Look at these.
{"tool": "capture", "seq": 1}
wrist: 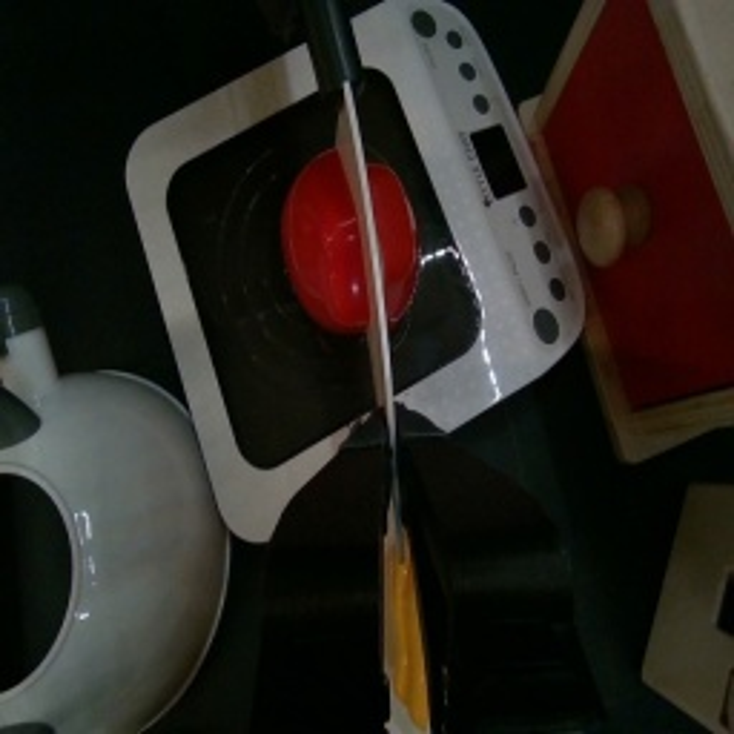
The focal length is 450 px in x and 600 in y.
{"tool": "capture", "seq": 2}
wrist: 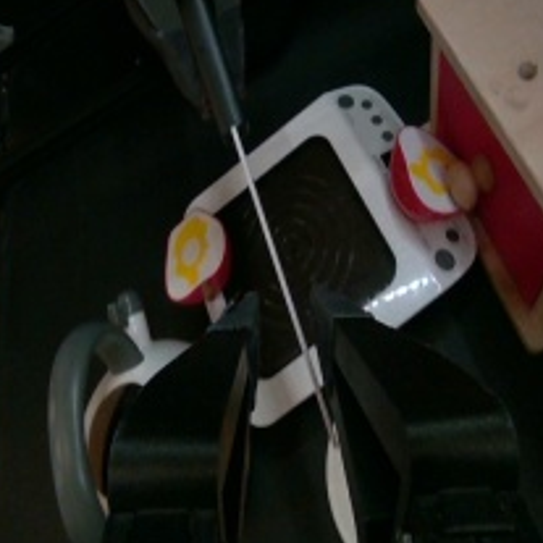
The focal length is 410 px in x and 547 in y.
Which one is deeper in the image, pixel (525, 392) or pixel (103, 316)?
pixel (103, 316)
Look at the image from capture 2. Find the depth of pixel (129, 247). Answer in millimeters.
424
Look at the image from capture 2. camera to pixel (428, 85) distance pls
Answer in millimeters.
374
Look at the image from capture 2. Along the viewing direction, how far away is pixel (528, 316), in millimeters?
281
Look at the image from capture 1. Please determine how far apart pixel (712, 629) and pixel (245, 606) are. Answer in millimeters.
215
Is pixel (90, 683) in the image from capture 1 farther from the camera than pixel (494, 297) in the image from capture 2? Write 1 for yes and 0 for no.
0
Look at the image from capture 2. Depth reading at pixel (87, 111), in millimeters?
505
